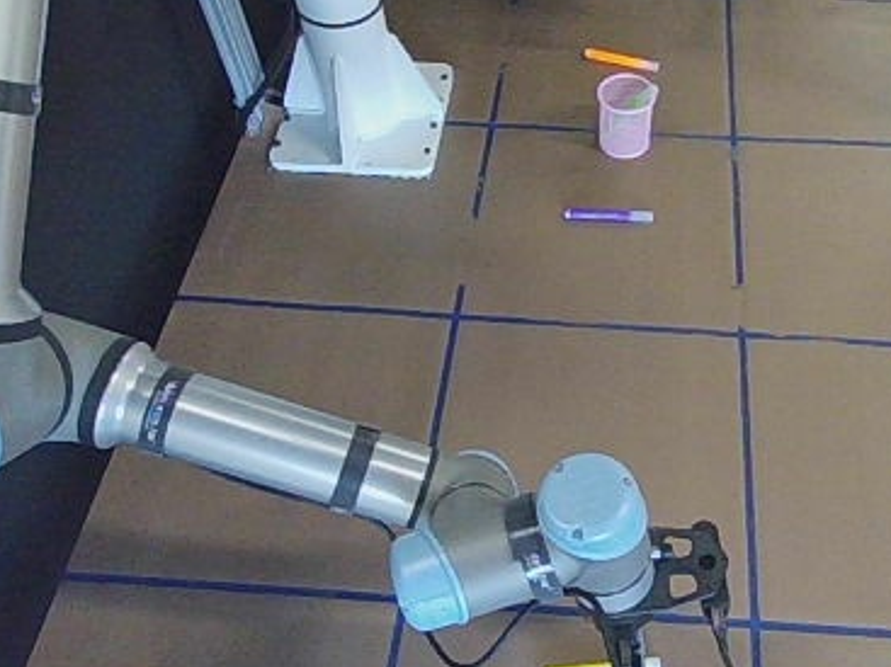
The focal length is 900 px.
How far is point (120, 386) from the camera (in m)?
0.721
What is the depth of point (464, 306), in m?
1.265
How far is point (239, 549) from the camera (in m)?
1.059
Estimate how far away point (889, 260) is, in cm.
131.5
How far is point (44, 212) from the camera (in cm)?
109.6
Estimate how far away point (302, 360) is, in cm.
121.4
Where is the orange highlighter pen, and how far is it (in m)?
(642, 64), 1.571 m
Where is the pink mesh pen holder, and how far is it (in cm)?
(625, 112), 139.6 cm
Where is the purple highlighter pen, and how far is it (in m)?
(574, 212), 1.365 m
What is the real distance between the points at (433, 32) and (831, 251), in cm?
82.3
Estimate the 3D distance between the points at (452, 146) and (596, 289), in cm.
37.2
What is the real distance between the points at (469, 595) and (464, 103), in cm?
105.2
